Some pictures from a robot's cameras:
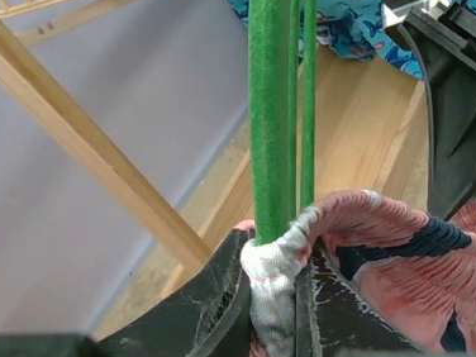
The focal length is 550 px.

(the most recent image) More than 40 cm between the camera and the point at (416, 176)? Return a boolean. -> true
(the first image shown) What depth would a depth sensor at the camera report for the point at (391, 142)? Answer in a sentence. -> I'd estimate 72.9 cm.
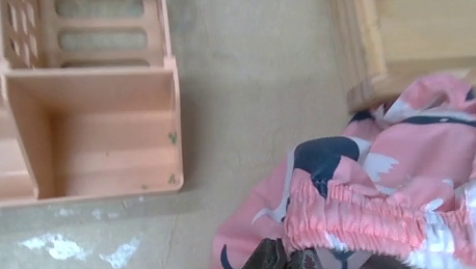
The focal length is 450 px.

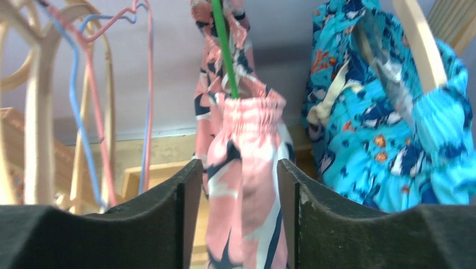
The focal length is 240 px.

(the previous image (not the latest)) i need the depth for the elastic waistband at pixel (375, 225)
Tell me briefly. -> 14.4 cm or so.
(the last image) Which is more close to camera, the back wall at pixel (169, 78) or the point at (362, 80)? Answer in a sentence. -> It's the point at (362, 80).
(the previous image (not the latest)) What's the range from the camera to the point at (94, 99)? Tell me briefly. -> Looks like 29.6 cm.
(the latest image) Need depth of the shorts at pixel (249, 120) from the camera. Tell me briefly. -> 17.0 cm or so.
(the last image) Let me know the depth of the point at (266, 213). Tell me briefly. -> Estimated at 15.8 cm.
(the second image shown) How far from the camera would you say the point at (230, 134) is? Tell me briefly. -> Around 34.3 cm.
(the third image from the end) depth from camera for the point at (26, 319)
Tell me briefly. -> Estimated at 75.0 cm.
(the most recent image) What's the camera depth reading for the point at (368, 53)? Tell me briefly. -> Approximately 26.8 cm.
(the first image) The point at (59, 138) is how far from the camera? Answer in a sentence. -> The camera is 45.9 cm from the point at (59, 138).
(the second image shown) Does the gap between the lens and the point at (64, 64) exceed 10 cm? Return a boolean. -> true
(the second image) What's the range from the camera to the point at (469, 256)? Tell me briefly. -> Close to 14.8 cm.
